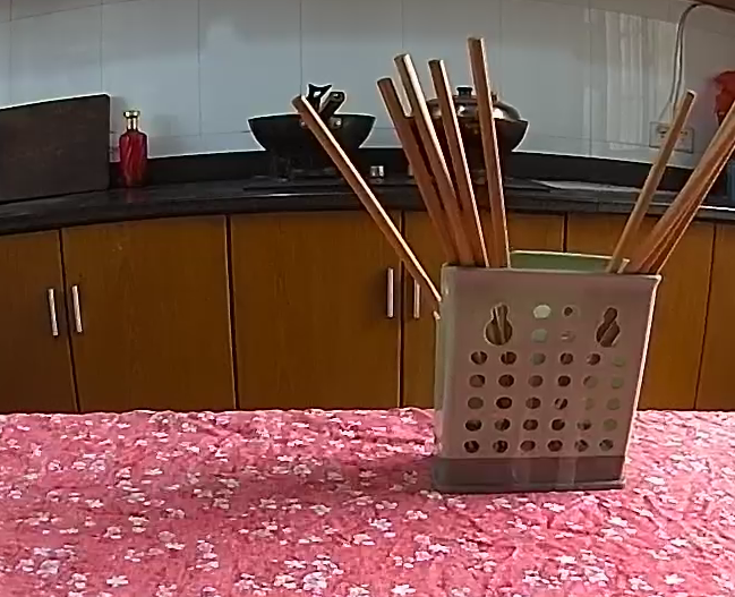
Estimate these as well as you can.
Camera-to-point at (x=498, y=492) range?
a. 0.7 feet
b. 1.4 feet
c. 0.4 feet
b
Check if the point at (x=193, y=291) is closer to camera than the point at (x=187, y=70).
a. No
b. Yes
b
Is the point at (x=616, y=358) nearer the camera than the point at (x=718, y=80), or is it the reverse?
a. the point at (x=718, y=80)
b. the point at (x=616, y=358)
b
Does the camera see the point at (x=229, y=596) at a greater distance than the point at (x=223, y=152)?
a. Yes
b. No
b
